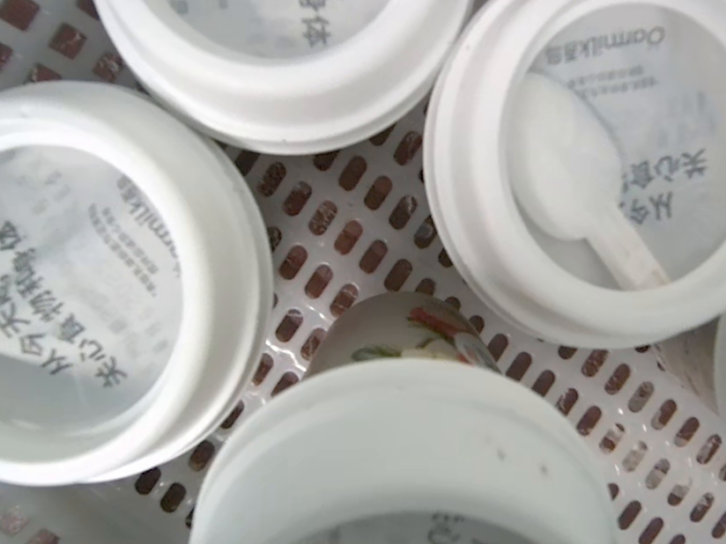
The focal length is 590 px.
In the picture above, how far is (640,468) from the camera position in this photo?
0.188 m

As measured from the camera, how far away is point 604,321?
0.352 feet

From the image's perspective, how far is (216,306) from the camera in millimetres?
108

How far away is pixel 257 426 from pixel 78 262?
5.0cm

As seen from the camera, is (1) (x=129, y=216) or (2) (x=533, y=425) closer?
(2) (x=533, y=425)

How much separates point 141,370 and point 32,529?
99 millimetres

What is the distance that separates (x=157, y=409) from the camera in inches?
4.27

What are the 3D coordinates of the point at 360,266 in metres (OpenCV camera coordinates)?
(0.000, -0.002, 0.187)

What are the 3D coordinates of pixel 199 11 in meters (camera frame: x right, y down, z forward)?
(-0.029, -0.044, 0.109)

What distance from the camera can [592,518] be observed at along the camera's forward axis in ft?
0.274

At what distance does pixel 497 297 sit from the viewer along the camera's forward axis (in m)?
0.113

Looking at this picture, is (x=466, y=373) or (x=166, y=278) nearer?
(x=466, y=373)

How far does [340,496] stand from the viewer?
7.9 cm

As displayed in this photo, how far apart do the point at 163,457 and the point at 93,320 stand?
2.8cm

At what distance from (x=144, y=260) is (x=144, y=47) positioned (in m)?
0.036

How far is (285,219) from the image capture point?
0.611 ft

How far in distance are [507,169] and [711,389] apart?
67 mm

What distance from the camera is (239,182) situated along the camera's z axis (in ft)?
0.380

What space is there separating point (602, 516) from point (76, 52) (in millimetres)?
141

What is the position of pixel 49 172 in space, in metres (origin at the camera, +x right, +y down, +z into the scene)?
(-0.057, -0.017, 0.115)
